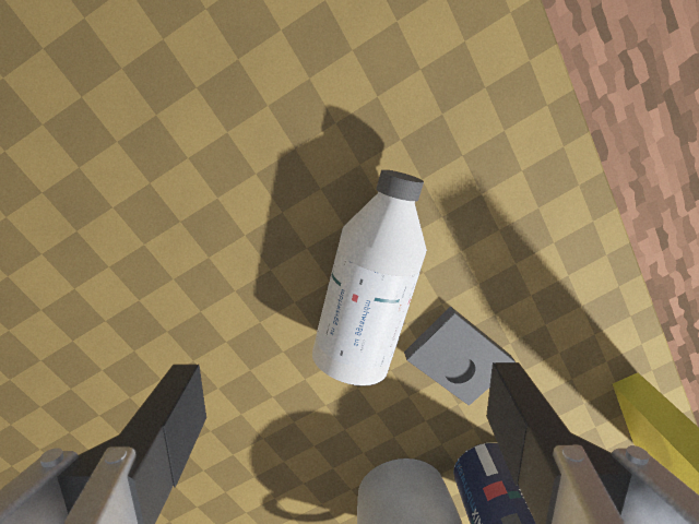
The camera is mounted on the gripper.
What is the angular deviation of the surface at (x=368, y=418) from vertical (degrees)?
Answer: 90 degrees
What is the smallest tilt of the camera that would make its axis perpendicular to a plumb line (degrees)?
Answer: 68 degrees
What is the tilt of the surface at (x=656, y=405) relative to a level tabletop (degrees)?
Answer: 90 degrees
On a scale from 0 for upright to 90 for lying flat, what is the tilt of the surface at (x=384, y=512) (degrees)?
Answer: 3 degrees
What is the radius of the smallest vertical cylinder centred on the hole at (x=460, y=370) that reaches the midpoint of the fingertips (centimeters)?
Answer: 17.5 cm
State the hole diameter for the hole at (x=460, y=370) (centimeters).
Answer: 2.7 cm
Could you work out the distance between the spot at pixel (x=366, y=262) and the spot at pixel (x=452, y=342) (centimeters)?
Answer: 12.9 cm
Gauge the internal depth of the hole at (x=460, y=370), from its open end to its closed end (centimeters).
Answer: 0.5 cm
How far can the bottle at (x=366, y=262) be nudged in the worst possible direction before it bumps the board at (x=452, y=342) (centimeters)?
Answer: 2.4 cm
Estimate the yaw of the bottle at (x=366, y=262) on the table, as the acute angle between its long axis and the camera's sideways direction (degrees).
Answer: 76 degrees
